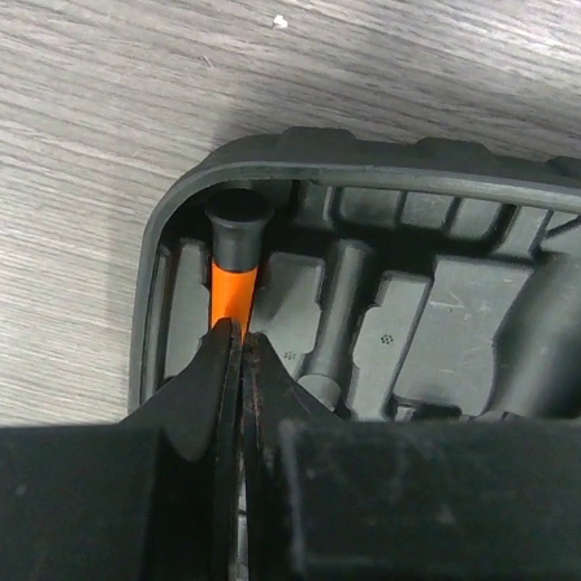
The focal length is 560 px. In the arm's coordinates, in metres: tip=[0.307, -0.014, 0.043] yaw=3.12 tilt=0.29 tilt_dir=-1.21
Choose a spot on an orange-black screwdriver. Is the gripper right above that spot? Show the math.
Orange-black screwdriver: at (238, 209)
Spot straight below the gripper: (253, 268)
Error right in the image ≈ 0.000 m
Error up in the image ≈ 0.040 m
Image right, in the arm's axes = (cos(yaw), sin(yaw)) = (cos(3.12), sin(3.12)) = (-1.000, 0.022)
Image up, in the arm's axes = (-sin(yaw), cos(yaw)) = (-0.022, -1.000)
Move = error right * image right + error up * image up = 0.000 * (-1.000, 0.022) + 0.040 * (-0.022, -1.000) = (-0.001, -0.040) m
New position = tip + move = (0.307, -0.014) + (-0.001, -0.040) = (0.306, -0.054) m
Distance to move = sqrt((-0.001)^2 + (-0.040)^2) = 0.040 m
Lined up (within 0.02 m)? 0.040 >= 0.02, so no
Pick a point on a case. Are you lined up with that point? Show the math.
Case: at (491, 287)
Spot straight below the gripper: (253, 268)
Error right in the image ≈ 0.064 m
Error up in the image ≈ 0.016 m (as if seen from straight overhead; perspective puts the point's pixel below the landing spot)
Image right, in the arm's axes = (cos(yaw), sin(yaw)) = (cos(3.12), sin(3.12)) = (-1.000, 0.022)
Image up, in the arm's axes = (-sin(yaw), cos(yaw)) = (-0.022, -1.000)
Move = error right * image right + error up * image up = 0.064 * (-1.000, 0.022) + 0.016 * (-0.022, -1.000) = (-0.064, -0.015) m
New position = tip + move = (0.307, -0.014) + (-0.064, -0.015) = (0.243, -0.029) m
Distance to move = sqrt((-0.064)^2 + (-0.015)^2) = 0.066 m
Lined up (within 0.02 m)? 0.066 >= 0.02, so no
